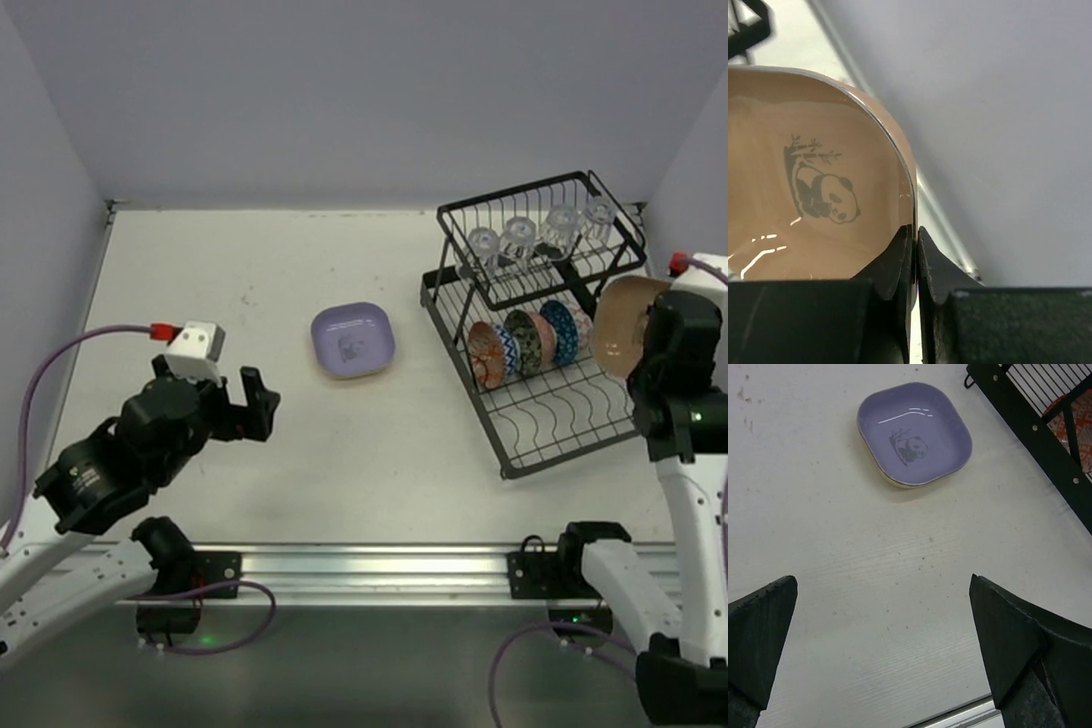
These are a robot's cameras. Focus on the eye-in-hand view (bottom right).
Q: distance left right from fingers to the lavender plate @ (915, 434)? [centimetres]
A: right by 4cm
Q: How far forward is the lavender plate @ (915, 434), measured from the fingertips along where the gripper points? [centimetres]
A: 33cm
